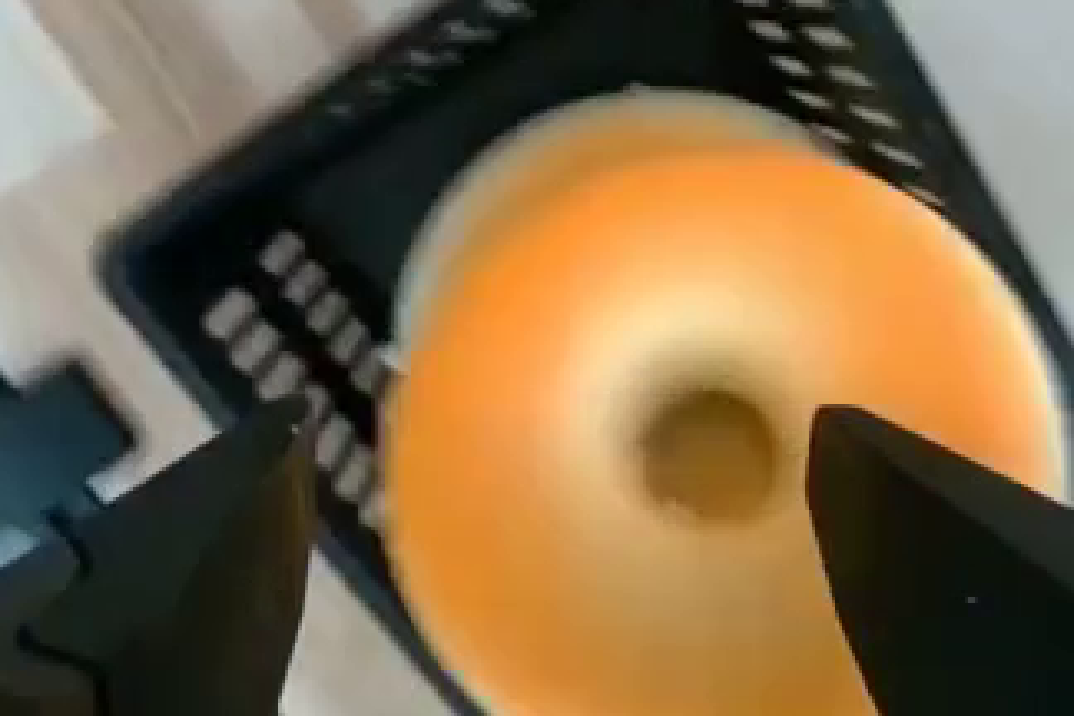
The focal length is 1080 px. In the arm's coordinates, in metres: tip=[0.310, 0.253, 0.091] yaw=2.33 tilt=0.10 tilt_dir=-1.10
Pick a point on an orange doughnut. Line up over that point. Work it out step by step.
Orange doughnut: at (714, 475)
Spot straight below the gripper: (569, 410)
Error right in the picture: about 0.016 m
Error up in the picture: about -0.008 m
Picture right, in the arm's axes = (cos(yaw), sin(yaw)) = (cos(2.33), sin(2.33)) = (-0.688, 0.725)
Picture up, in the arm's axes = (-sin(yaw), cos(yaw)) = (-0.725, -0.688)
Move = error right * picture right + error up * picture up = 0.016 * (-0.688, 0.725) + (-0.008) * (-0.725, -0.688) = (-0.005, 0.017) m
Goal = tip + move = (0.310, 0.253) + (-0.005, 0.017) = (0.305, 0.270) m
Distance to move = sqrt((-0.005)^2 + 0.017^2) = 0.018 m
Already lined up (within 0.02 m)? 0.018 < 0.02, so yes
